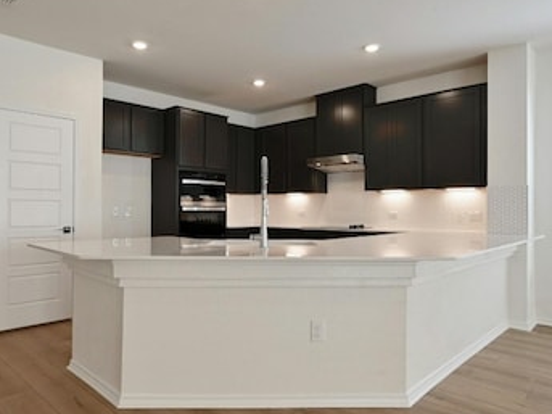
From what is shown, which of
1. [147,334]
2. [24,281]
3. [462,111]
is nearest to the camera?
[147,334]

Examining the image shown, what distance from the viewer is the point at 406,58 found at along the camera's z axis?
4.46 meters

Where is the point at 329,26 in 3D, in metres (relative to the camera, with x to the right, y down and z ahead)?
(0.44, -1.52, 3.64)

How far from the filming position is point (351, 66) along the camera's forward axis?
4700 millimetres

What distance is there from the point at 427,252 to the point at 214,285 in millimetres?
1245

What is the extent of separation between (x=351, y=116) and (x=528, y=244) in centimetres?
244

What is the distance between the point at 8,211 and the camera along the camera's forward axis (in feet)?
12.3

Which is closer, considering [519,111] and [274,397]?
[274,397]

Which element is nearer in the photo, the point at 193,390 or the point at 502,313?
the point at 193,390

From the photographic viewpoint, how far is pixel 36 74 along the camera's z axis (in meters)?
3.90

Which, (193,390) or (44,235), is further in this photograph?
(44,235)

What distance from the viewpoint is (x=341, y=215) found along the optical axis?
603cm

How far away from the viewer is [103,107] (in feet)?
15.9

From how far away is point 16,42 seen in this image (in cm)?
376

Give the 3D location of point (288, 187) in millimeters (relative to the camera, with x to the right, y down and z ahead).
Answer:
(170, -279, 6242)

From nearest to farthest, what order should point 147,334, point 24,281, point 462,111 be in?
point 147,334 → point 24,281 → point 462,111

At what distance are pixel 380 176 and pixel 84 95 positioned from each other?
11.2 feet

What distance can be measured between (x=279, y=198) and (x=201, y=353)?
455 centimetres

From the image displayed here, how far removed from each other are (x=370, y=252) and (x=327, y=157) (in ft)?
10.7

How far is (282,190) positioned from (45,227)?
10.8 feet

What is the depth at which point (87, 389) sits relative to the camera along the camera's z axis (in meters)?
2.61

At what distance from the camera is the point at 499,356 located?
3350 mm

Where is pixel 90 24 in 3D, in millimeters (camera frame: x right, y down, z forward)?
(-1547, -1512, 3488)
